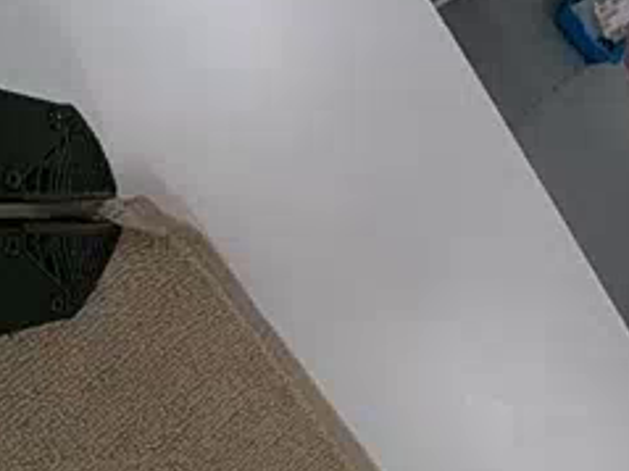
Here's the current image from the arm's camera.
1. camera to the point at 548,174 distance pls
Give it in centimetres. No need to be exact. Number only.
148
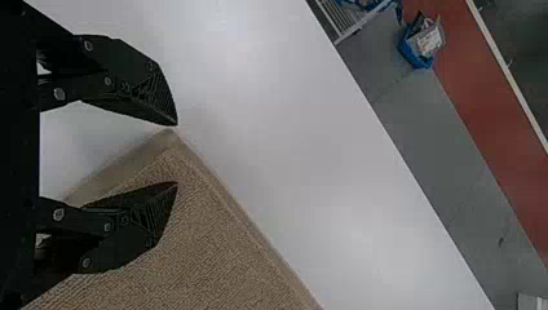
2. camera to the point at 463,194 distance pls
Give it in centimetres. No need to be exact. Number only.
171
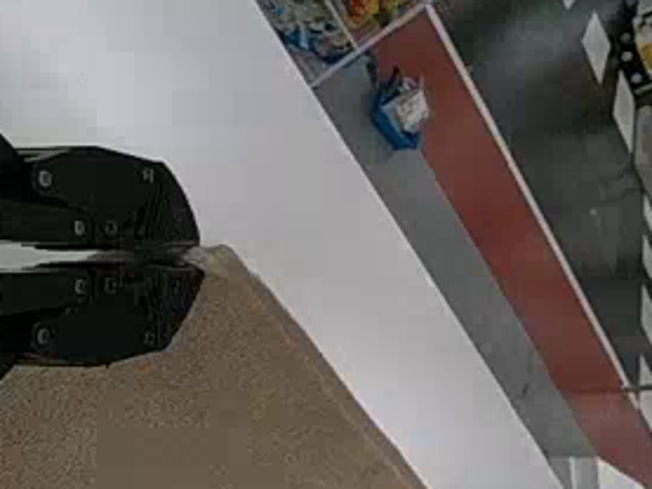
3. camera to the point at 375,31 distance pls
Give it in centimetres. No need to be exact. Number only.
130
